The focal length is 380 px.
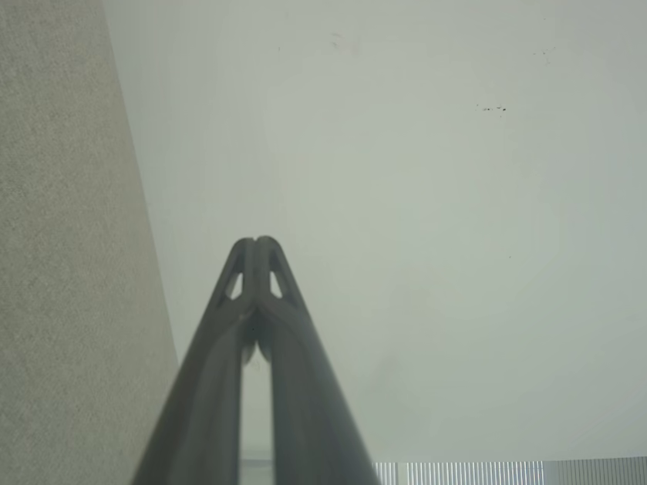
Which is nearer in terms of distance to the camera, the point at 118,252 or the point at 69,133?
the point at 69,133

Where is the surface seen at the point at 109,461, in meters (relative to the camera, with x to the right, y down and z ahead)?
(-0.176, 0.181, 0.291)

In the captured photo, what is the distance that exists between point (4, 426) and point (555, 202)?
714 mm

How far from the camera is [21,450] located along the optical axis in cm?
18.7

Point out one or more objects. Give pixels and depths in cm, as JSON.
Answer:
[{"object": "wall", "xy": [473, 187], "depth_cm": 61.3}]

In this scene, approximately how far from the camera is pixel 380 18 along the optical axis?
0.495 metres

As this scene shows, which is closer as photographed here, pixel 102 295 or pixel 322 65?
pixel 102 295

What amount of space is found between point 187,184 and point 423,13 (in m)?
0.412

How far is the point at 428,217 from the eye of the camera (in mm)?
631

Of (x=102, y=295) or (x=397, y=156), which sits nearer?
(x=102, y=295)

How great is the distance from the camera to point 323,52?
19.99 inches

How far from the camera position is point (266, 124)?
21.34 inches

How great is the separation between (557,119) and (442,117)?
0.164 meters

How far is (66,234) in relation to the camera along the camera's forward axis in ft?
0.719

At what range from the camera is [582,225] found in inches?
25.73

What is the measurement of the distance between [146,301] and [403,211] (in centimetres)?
41.3

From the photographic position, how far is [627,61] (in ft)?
1.777

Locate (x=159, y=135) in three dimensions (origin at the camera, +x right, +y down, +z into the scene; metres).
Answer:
(-0.245, -0.160, 0.526)
